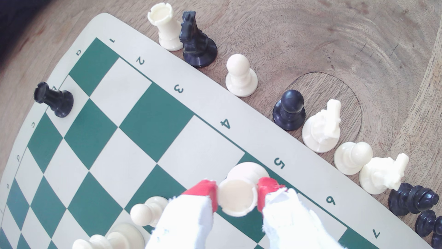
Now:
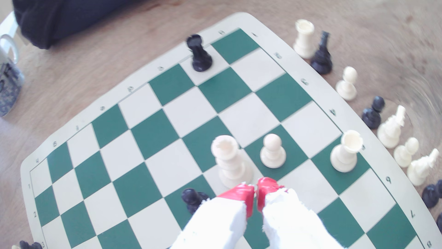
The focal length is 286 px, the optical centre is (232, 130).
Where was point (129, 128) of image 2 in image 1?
[30, 206]
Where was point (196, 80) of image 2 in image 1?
[62, 129]
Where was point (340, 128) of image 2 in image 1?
[239, 145]
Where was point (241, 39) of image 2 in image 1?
[98, 54]
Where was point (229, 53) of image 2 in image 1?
[88, 80]
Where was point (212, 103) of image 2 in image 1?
[81, 156]
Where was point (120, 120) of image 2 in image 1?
[22, 196]
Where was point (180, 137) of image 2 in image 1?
[66, 209]
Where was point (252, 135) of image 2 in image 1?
[130, 189]
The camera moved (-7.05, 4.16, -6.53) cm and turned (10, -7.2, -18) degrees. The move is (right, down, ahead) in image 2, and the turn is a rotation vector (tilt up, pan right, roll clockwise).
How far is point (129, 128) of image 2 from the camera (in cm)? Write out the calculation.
In image 1: (30, 206)
Lens distortion: too large to triangulate
Depth ≈ 24.6 cm
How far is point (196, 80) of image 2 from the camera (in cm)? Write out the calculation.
In image 1: (62, 129)
Lens distortion: too large to triangulate
Depth ≈ 25.9 cm
